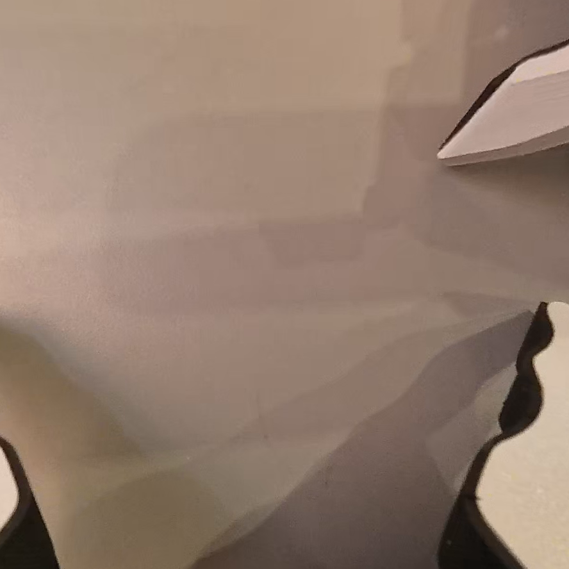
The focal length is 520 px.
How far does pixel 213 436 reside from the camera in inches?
5.03

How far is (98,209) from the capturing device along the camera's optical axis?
5.28 inches

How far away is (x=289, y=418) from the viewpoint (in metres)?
0.130

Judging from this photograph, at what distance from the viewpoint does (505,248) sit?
5.50 inches

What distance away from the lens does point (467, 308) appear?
137mm

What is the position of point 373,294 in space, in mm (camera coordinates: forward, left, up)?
(136, -22, -3)

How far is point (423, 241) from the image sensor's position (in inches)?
5.46

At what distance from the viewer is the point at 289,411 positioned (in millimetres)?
130

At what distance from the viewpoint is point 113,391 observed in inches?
5.02

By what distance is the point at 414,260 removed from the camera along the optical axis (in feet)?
0.452

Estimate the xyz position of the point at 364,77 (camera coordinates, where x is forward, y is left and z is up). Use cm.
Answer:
(14.4, -2.1, 5.5)
